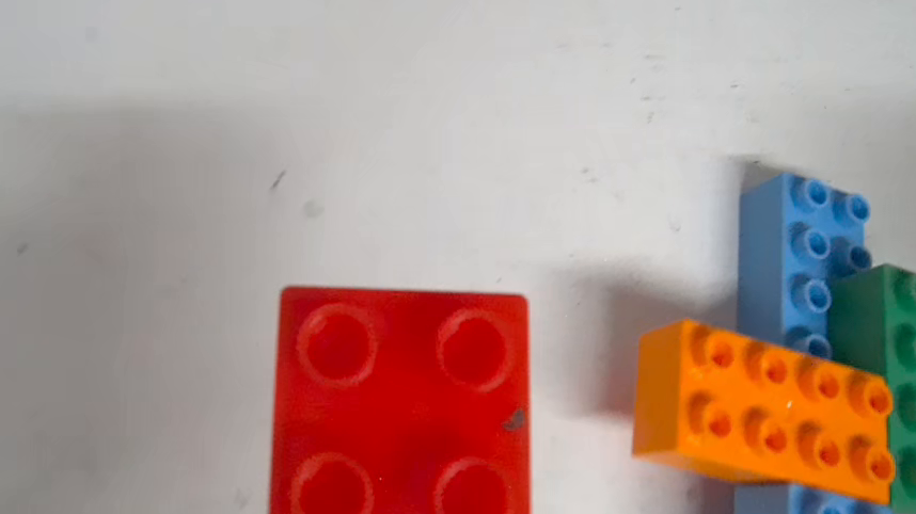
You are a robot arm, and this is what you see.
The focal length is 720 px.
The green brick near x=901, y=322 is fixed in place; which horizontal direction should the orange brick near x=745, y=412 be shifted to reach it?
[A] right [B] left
[A] right
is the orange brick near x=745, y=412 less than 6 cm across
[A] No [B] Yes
[B] Yes
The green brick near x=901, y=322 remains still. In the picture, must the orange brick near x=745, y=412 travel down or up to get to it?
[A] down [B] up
[B] up
